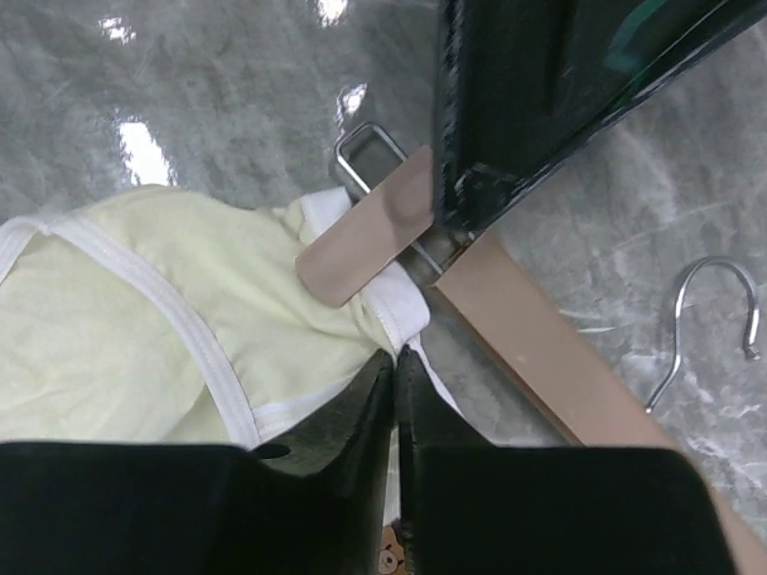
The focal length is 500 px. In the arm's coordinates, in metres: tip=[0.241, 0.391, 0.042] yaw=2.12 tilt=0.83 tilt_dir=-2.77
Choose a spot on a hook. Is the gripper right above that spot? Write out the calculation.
Hook: at (722, 261)
Spot straight below the gripper: (384, 345)
Error right in the picture ≈ 0.140 m
Error up in the picture ≈ 0.031 m
Picture right, in the arm's axes = (cos(yaw), sin(yaw)) = (cos(2.12), sin(2.12)) = (-0.522, 0.853)
Picture up, in the arm's axes = (-sin(yaw), cos(yaw)) = (-0.853, -0.522)
Move = error right × picture right + error up × picture up = 0.140 × (-0.522, 0.853) + 0.031 × (-0.853, -0.522) = (-0.100, 0.103) m
Goal = tip + move = (0.241, 0.391) + (-0.100, 0.103) = (0.141, 0.494) m
Length of the move = √((-0.100)² + 0.103²) = 0.144 m
Lined up (within 0.02 m)? 0.144 ≥ 0.02, so no
